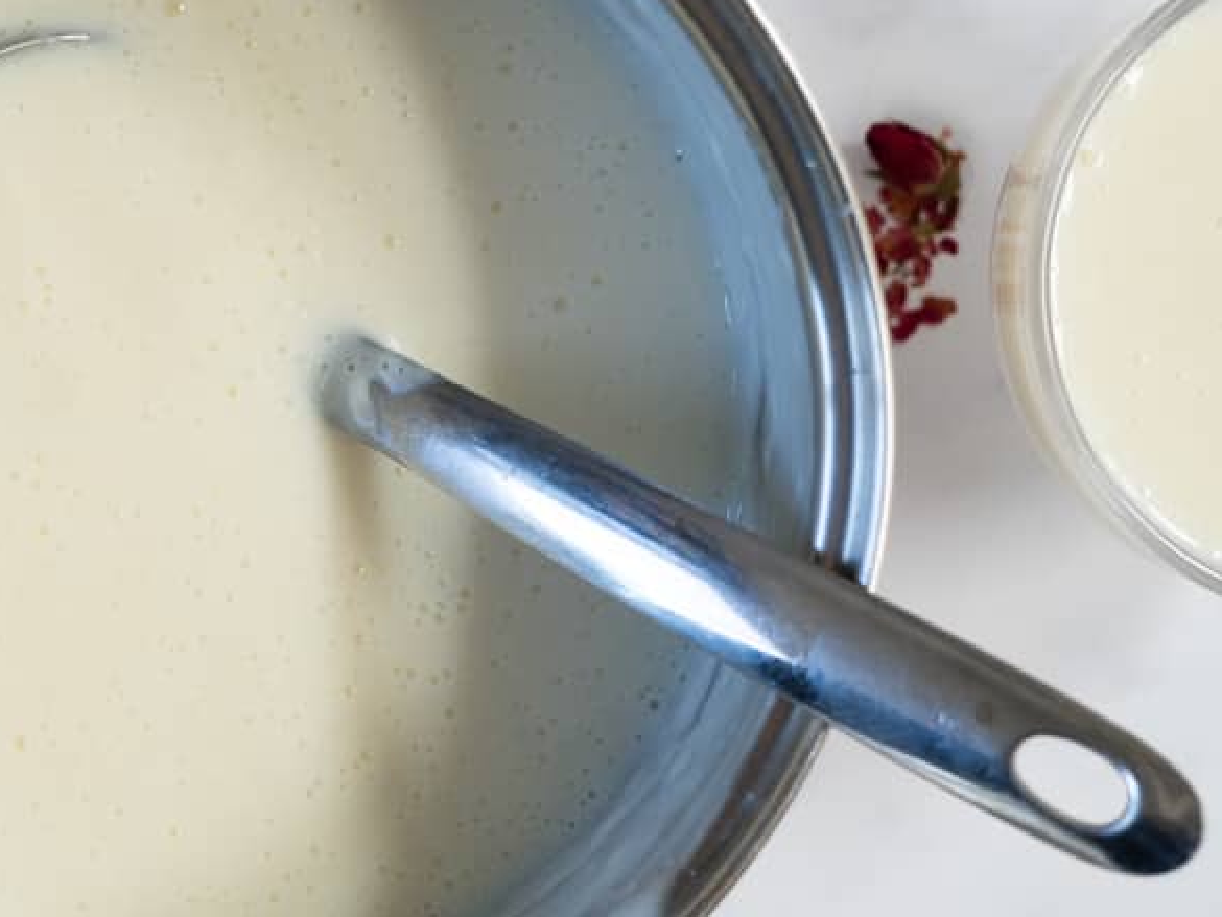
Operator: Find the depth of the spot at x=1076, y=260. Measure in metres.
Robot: 0.517
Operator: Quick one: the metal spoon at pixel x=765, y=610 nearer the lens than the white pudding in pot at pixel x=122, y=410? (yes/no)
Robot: yes
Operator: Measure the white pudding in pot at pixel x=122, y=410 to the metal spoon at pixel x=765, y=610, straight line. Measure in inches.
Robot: 4.3
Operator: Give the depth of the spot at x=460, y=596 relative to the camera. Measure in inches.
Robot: 18.9
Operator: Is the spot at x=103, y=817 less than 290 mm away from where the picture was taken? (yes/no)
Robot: no
